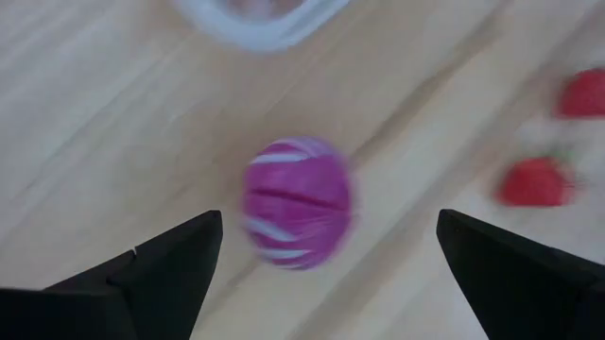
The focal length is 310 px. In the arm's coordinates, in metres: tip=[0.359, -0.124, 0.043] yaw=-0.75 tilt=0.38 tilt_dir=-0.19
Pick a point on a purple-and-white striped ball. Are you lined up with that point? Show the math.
Purple-and-white striped ball: at (297, 194)
Where the gripper would land: (328, 222)
Offset right in the image ≈ -0.012 m
Offset up in the image ≈ 0.012 m
Image right, in the arm's axes = (cos(yaw), sin(yaw)) = (cos(-0.75), sin(-0.75)) = (0.732, -0.682)
Image up, in the arm's axes = (-sin(yaw), cos(yaw)) = (0.682, 0.732)
Move = offset right × image right + offset up × image up = -0.012 × (0.732, -0.682) + 0.012 × (0.682, 0.732) = (-0.001, 0.017) m
New position = tip + move = (0.359, -0.124) + (-0.001, 0.017) = (0.358, -0.107) m
Length of the move = √((-0.001)² + 0.017²) = 0.017 m
Lined up (within 0.02 m)? 0.017 < 0.02, so yes
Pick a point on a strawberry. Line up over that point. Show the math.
Strawberry: at (536, 185)
Where the gripper would land: (328, 222)
Offset right in the image ≈ 0.135 m
Offset up in the image ≈ 0.002 m
Image right, in the arm's axes = (cos(yaw), sin(yaw)) = (cos(-0.75), sin(-0.75)) = (0.732, -0.682)
Image up, in the arm's axes = (-sin(yaw), cos(yaw)) = (0.682, 0.732)
Move = offset right × image right + offset up × image up = 0.135 × (0.732, -0.682) + 0.002 × (0.682, 0.732) = (0.100, -0.091) m
New position = tip + move = (0.359, -0.124) + (0.100, -0.091) = (0.459, -0.215) m
Length of the move = √(0.100² + (-0.091)²) = 0.135 m
Lined up before moving (within 0.02 m)? 0.135 ≥ 0.02, so no
